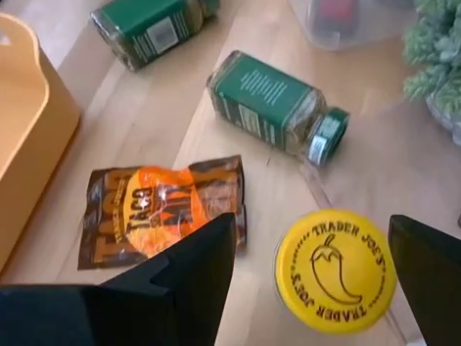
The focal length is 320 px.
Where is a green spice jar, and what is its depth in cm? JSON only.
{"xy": [269, 104], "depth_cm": 23.2}
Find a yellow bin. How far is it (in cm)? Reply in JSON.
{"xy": [20, 112], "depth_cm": 27.4}
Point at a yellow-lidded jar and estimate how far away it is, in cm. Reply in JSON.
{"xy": [335, 267], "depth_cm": 12.3}
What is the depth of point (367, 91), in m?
0.290
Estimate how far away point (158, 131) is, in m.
0.273
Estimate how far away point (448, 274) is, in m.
0.072
